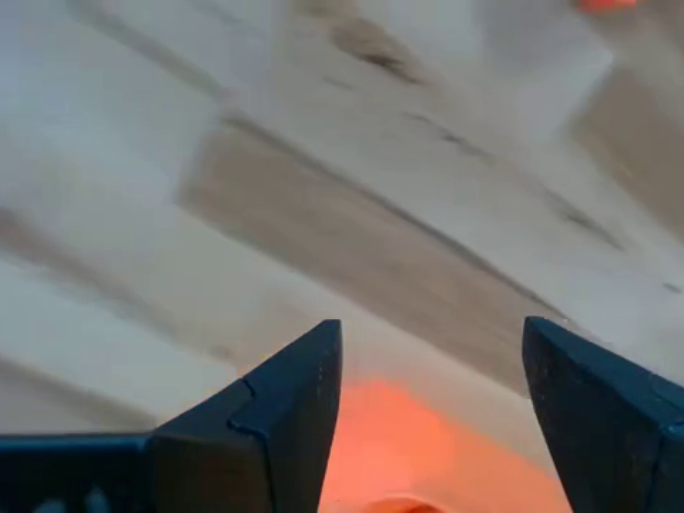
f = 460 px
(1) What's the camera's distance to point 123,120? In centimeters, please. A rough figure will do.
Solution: 15cm
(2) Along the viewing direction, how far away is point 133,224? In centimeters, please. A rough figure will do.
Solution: 17cm
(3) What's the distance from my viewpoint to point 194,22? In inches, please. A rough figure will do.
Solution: 6in
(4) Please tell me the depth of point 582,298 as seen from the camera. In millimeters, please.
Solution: 194mm
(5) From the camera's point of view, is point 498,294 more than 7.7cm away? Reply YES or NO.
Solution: YES
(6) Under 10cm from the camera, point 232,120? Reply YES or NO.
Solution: NO
